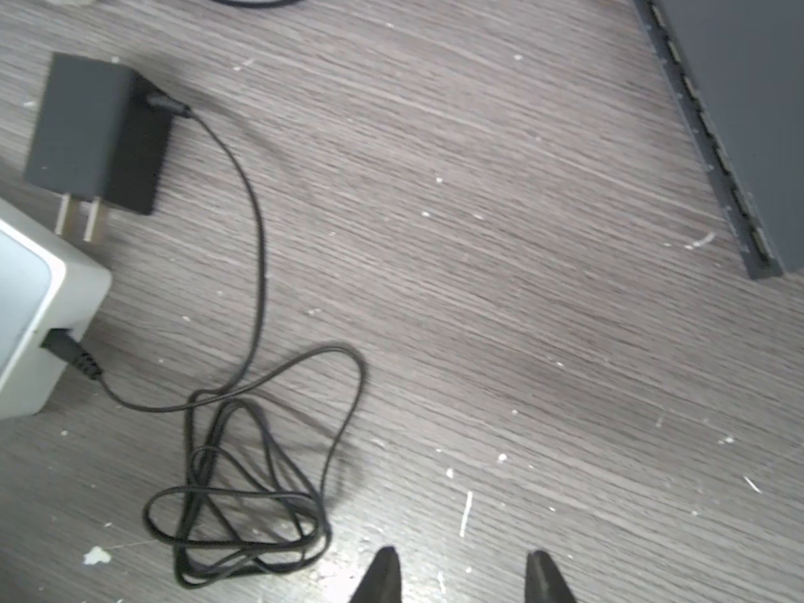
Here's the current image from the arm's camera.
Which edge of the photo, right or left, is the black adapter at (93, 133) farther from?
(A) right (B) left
(A)
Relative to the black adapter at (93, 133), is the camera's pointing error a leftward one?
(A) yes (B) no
(B)
